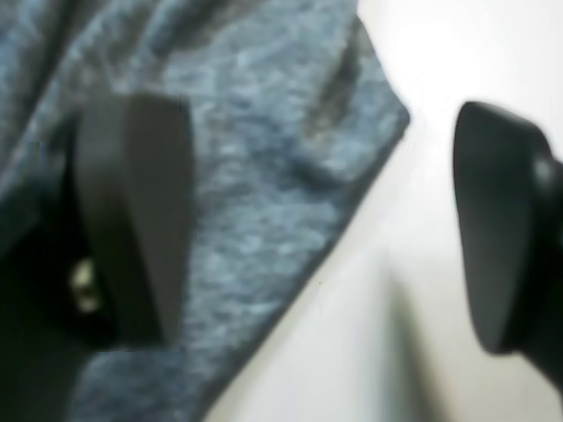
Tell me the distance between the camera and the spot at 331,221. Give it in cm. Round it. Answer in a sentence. The depth of the spot at 331,221 is 16 cm.
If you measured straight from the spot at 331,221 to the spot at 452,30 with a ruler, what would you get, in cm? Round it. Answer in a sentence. From the spot at 331,221 to the spot at 452,30 it is 7 cm.
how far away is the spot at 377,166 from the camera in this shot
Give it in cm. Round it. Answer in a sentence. The estimated depth of the spot at 377,166 from the camera is 16 cm.
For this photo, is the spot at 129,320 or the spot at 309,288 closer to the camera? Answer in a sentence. Of the spot at 129,320 and the spot at 309,288, nearest the camera position is the spot at 129,320.
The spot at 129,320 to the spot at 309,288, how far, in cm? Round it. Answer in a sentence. The distance from the spot at 129,320 to the spot at 309,288 is 7 cm.
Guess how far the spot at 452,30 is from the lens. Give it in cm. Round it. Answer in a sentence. The distance between the lens and the spot at 452,30 is 17 cm.
